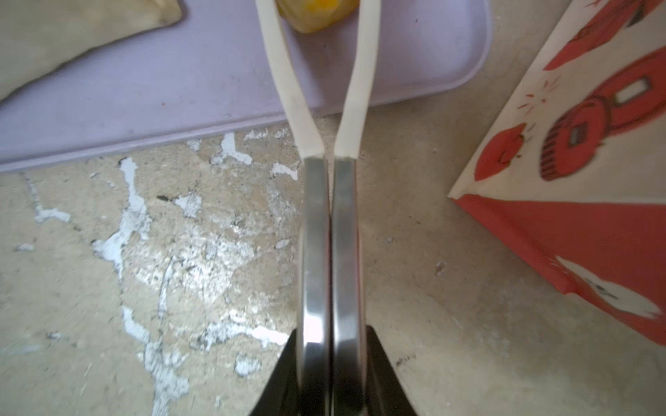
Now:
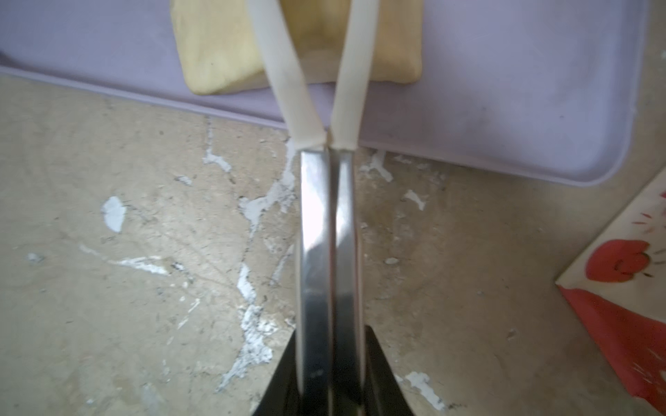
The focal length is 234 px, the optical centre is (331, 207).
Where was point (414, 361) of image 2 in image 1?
hidden
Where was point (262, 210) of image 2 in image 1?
[123, 245]
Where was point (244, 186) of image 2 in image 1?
[93, 228]
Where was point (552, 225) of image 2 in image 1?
[447, 140]
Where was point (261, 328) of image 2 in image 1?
[168, 362]
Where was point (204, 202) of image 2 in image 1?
[56, 262]
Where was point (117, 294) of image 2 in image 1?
out of view
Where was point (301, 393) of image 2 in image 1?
on the gripper
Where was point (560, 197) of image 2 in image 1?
[445, 108]
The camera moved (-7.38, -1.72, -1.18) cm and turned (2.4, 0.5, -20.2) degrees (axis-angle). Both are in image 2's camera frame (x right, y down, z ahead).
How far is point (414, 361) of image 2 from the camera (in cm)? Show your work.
Match in image 1: hidden, so can't triangulate
Depth ≈ 15.1 cm
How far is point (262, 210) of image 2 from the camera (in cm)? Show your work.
Match in image 1: (123, 245)
Lens distortion: small
Without the rotation = (123, 245) rotated by (-2.4, -0.5, 20.2) degrees = (117, 180)
Parallax in x = 117 − 262 = -145 px
Pixels from centre = 117 − 331 = -214 px
Depth = (focal length × move right − pixels from centre × move ahead) / parallax = (234 × (-7.38) − (-214) × (-1.18)) / (-145) = (-1726.92 − 252.52) / (-145) = -1979.44 / (-145) = 13.7 cm
